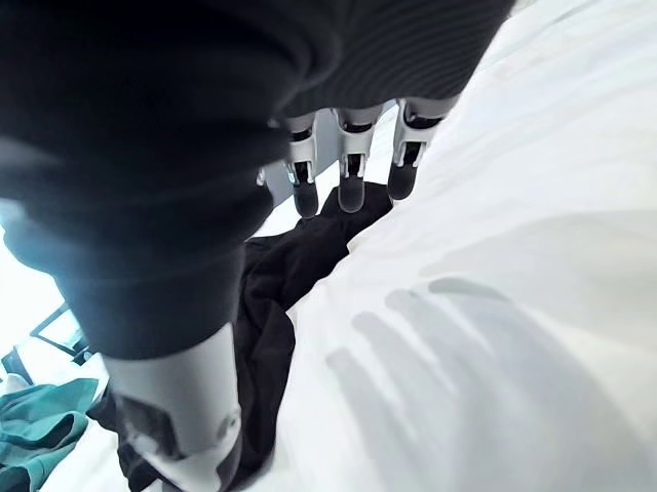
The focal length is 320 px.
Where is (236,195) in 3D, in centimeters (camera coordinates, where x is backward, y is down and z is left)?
(-5.7, -1.2, 1.4)

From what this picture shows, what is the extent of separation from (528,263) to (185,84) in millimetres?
192

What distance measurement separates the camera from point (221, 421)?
7.8cm

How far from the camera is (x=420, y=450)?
14.8 cm

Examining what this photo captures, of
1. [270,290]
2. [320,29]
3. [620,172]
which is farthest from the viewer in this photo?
[270,290]

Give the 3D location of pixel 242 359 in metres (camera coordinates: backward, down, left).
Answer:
(-0.281, 0.085, 0.061)

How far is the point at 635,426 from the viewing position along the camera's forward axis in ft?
0.360

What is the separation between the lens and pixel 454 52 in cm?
7.2

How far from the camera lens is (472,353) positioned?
163 millimetres

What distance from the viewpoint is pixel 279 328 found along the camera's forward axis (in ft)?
0.966

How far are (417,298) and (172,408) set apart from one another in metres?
0.170

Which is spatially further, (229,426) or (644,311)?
(644,311)

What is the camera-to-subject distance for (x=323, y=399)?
0.670 ft

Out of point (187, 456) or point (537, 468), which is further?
point (537, 468)

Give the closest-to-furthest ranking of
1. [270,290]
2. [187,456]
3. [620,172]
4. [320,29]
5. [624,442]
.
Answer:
[320,29] → [187,456] → [624,442] → [620,172] → [270,290]

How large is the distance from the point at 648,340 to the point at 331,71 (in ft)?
0.511

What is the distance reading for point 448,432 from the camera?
146 millimetres

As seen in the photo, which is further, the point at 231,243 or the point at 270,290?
the point at 270,290

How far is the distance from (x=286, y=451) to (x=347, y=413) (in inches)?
1.88

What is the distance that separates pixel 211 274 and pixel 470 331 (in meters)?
0.153

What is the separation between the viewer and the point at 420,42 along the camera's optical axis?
0.223ft

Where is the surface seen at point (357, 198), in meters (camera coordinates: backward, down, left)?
(-0.185, -0.036, -0.026)

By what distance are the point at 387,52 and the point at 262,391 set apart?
229 millimetres
